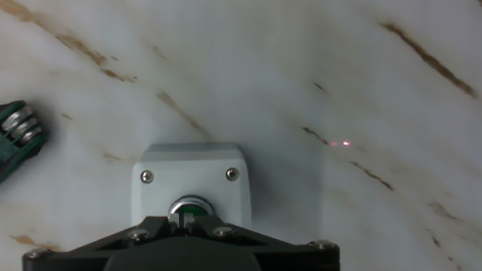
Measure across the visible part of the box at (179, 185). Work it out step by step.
Physical size: about 6.9 cm
Edges: (131, 185), (249, 185)
Apparent size = 249 - 131 = 118 px
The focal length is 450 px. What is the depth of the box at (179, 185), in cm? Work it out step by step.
Depth = focal length * physical size / apparent size = 450 * 6.9 / 118 = 26.3 cm
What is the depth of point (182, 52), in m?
0.330
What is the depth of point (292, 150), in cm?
33.2
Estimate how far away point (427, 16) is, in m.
0.324
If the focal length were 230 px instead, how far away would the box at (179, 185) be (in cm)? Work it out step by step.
Depth = focal length * physical size / apparent size = 230 * 6.9 / 118 = 13.4 cm
